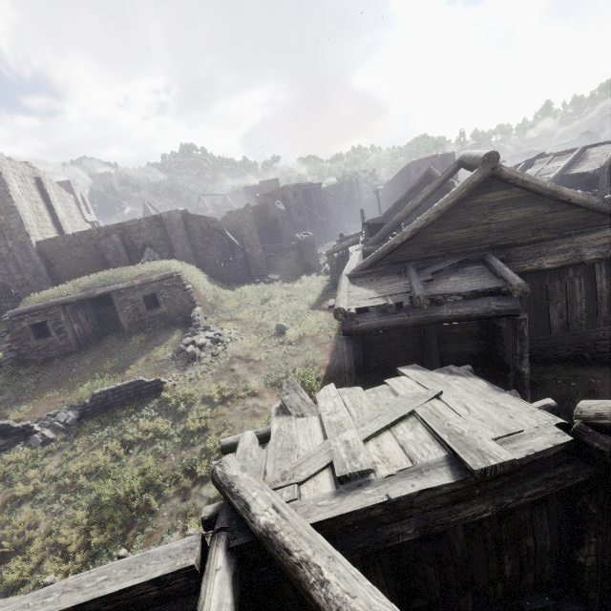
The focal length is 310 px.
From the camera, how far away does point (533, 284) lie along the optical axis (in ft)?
30.7

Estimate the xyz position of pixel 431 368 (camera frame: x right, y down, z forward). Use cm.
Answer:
(431, 216, 1041)

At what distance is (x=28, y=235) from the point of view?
68.9ft

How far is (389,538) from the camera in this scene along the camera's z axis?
3.70 metres

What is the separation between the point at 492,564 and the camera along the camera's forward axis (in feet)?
14.3

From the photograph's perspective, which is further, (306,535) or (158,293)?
(158,293)

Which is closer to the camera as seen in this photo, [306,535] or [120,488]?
[306,535]

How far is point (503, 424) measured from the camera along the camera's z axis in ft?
13.6

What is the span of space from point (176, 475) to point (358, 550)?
23.4 ft

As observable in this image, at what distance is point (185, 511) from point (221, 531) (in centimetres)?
547

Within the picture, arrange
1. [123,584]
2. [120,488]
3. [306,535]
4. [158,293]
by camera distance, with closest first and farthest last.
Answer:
[306,535] → [123,584] → [120,488] → [158,293]

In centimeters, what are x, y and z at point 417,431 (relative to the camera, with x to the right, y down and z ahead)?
(167, 188, 454)

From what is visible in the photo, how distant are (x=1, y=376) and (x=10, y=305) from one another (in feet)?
45.9

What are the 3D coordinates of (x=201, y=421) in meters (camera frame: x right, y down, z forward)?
(-3.51, 3.93, 10.34)

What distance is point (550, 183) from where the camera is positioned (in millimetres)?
8359

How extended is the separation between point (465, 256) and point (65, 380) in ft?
57.4

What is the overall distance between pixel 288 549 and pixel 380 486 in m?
1.38

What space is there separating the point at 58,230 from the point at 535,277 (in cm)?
3254

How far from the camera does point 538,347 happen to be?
9719 millimetres

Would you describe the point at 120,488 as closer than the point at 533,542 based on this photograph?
No

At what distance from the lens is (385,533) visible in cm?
370

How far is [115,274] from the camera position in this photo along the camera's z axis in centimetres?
1744

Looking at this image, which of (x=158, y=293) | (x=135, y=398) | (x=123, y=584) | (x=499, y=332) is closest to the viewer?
(x=123, y=584)
